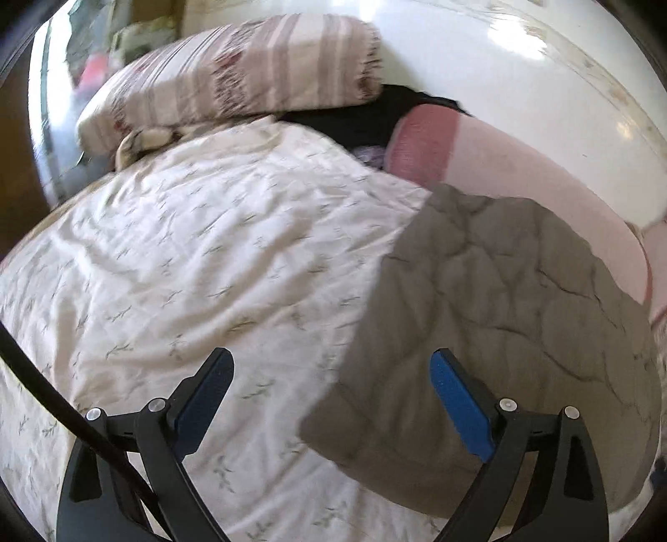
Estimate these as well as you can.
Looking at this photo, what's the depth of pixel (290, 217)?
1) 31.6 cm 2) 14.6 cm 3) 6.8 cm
1) 31.6 cm
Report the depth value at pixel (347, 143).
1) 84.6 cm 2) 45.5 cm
2) 45.5 cm
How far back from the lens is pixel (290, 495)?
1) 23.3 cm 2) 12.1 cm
2) 12.1 cm
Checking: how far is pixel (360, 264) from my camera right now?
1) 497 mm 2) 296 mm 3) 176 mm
2) 296 mm
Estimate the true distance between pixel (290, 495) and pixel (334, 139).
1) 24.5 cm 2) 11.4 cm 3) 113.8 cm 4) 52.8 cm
4) 52.8 cm
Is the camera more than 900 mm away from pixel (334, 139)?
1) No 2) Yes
1) No
